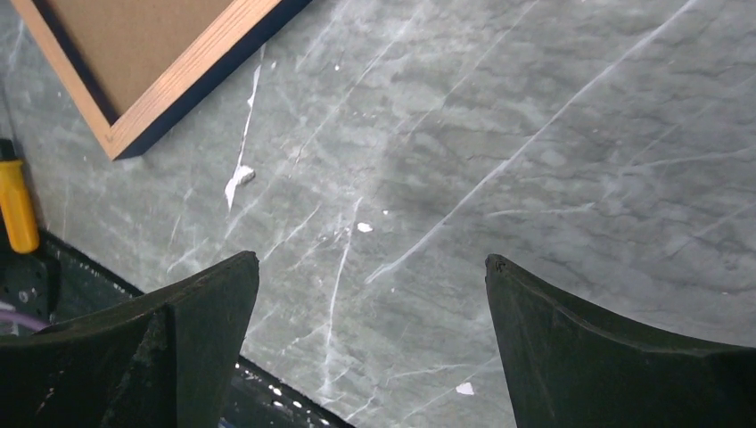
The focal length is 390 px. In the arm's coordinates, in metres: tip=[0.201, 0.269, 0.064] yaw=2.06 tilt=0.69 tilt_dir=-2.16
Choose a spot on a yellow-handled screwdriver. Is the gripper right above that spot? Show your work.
Yellow-handled screwdriver: pixel (17, 209)
Spot straight below the gripper: (413, 222)
Offset right in the picture: about -0.309 m
Offset up in the picture: about -0.018 m (measured in the arm's xy plane; from this camera angle, the point appears above the landing spot)
Picture right, in the arm's axes = (cos(yaw), sin(yaw)) = (cos(2.06), sin(2.06)) = (-0.470, 0.883)
Picture up, in the arm's axes = (-sin(yaw), cos(yaw)) = (-0.883, -0.470)
Move = offset right * picture right + offset up * picture up = -0.309 * (-0.470, 0.883) + (-0.018) * (-0.883, -0.470) = (0.161, -0.264) m
New position = tip + move = (0.201, 0.269) + (0.161, -0.264) = (0.362, 0.005) m
Distance to move = sqrt(0.161^2 + (-0.264)^2) = 0.309 m
Lined up (within 0.02 m)? 0.309 >= 0.02, so no
